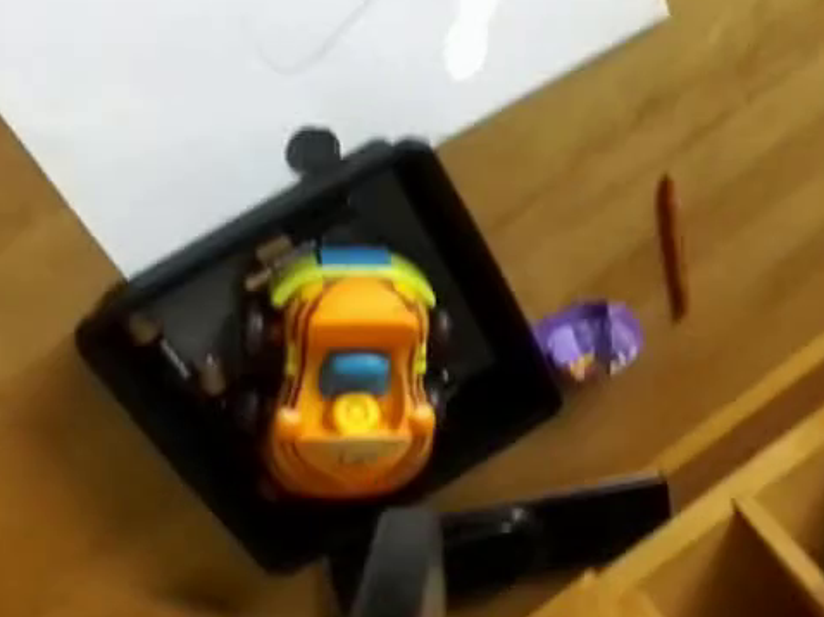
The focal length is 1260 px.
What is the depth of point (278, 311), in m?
0.562
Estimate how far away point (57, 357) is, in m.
0.571
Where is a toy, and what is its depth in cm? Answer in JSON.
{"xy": [347, 316], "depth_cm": 55.0}
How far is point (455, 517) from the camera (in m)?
0.696
